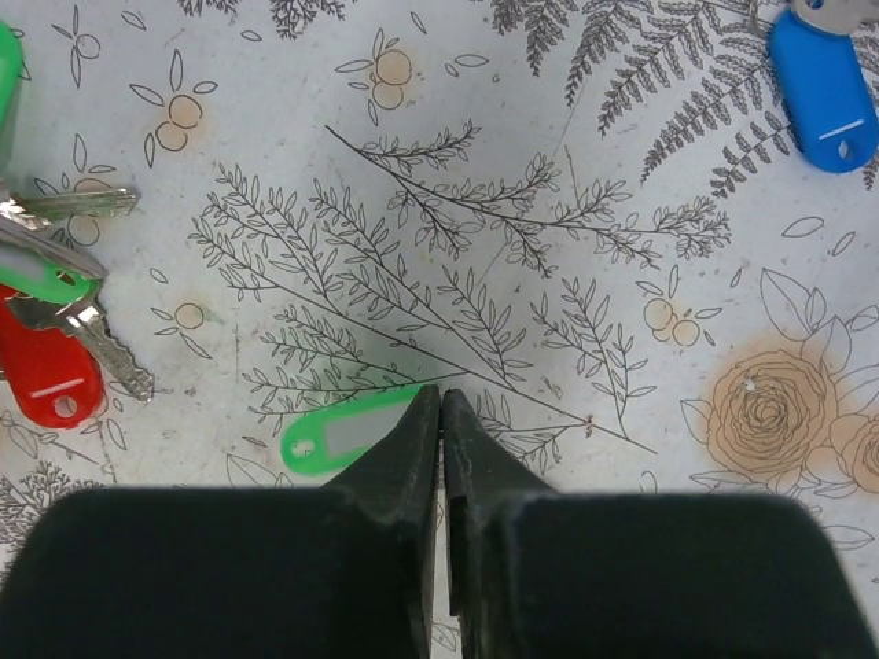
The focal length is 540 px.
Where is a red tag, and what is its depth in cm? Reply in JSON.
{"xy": [52, 376], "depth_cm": 15.6}
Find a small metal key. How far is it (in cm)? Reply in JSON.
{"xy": [80, 319], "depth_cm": 15.6}
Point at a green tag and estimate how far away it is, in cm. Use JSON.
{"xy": [337, 433], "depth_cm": 16.4}
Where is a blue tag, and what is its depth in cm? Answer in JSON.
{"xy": [819, 72], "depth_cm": 14.7}
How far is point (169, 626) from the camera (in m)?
0.03
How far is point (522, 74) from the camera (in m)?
0.15
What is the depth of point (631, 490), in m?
0.17
